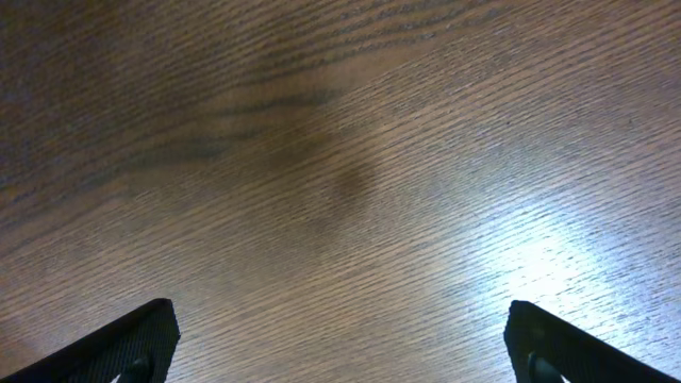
Q1. Need depth of the spot at pixel (254, 113) from the camera. No need to be exact.
A1. It's roughly 14 cm from the lens.

Q2. What's the range from the camera to the spot at pixel (324, 261)? No need to be exact.
A2. Roughly 16 cm.

Q3. Pick the farther one: the spot at pixel (111, 318) or the spot at pixel (55, 28).
A3. The farther one is the spot at pixel (111, 318).

Q4. How far back from the lens is the spot at pixel (190, 56)? No need to be exact.
A4. Maybe 14 cm.

Q5. How far away from the viewer does the spot at pixel (625, 318) sit? No need to be exact.
A5. About 15 cm from the camera.

Q6. Say whether the spot at pixel (210, 270) is located less than 20 cm from the camera that shot this.
A6. Yep.

Q7. Let me check the distance from the spot at pixel (254, 113) to the spot at pixel (190, 56). No need to be exact.
A7. roughly 3 cm

